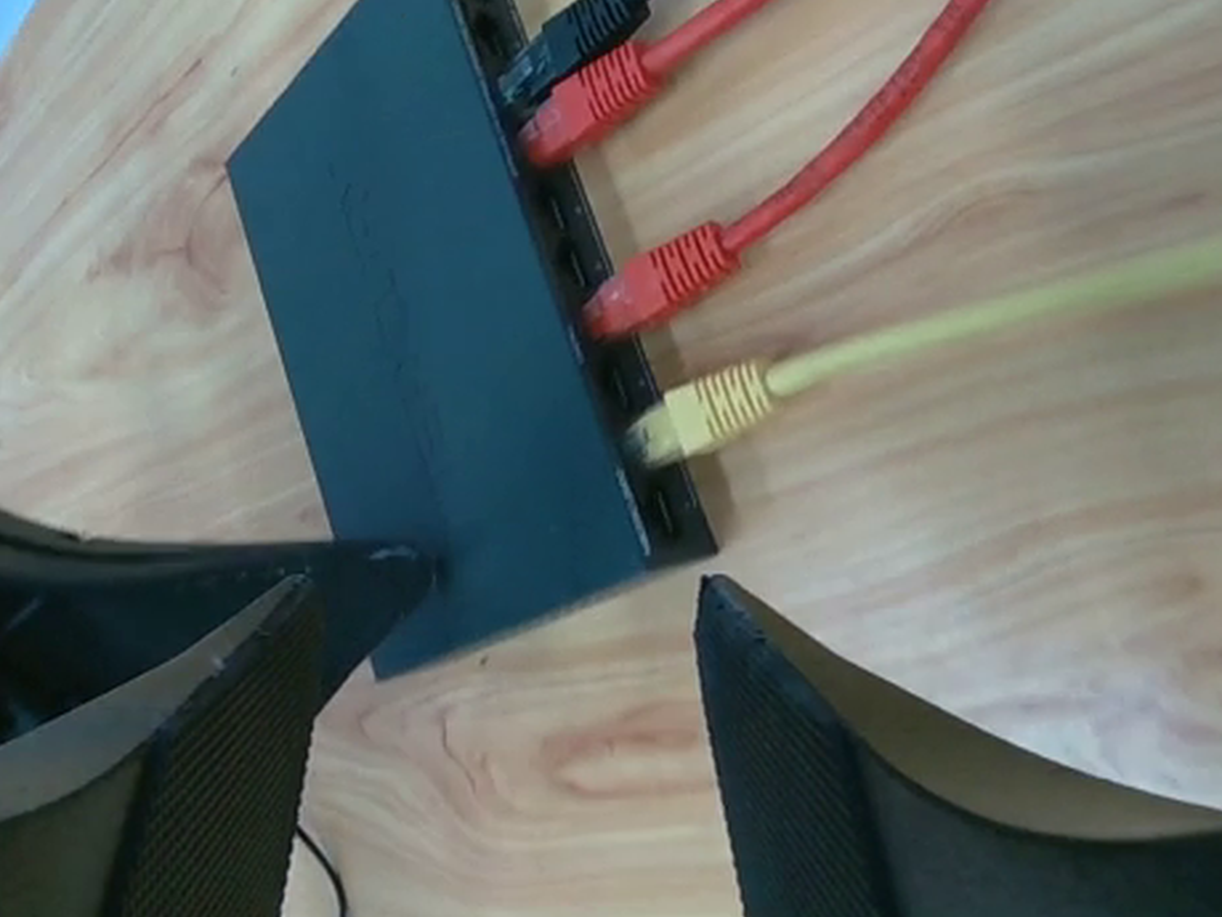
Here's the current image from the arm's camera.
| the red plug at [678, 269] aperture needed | 14mm |
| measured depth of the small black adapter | 244mm |
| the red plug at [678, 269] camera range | 207mm |
